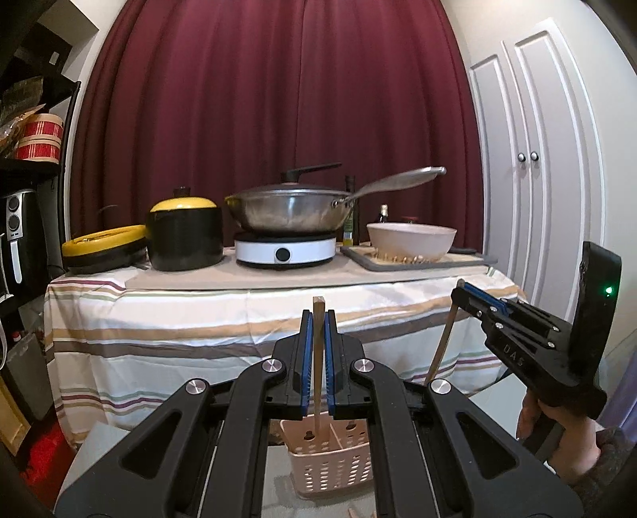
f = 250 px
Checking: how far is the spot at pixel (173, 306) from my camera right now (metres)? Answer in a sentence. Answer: Along the camera's viewing axis, the spot at pixel (173, 306) is 0.398m out.
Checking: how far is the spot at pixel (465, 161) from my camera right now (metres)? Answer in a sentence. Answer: Along the camera's viewing axis, the spot at pixel (465, 161) is 0.808m out.
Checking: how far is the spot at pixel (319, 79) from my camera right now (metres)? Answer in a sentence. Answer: Along the camera's viewing axis, the spot at pixel (319, 79) is 0.791m out.
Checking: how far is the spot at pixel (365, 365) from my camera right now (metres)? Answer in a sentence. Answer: Along the camera's viewing axis, the spot at pixel (365, 365) is 0.078m out.
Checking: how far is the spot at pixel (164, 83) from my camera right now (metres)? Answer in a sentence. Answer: Along the camera's viewing axis, the spot at pixel (164, 83) is 0.651m out.
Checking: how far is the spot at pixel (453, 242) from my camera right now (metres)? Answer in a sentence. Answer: Along the camera's viewing axis, the spot at pixel (453, 242) is 0.879m out.
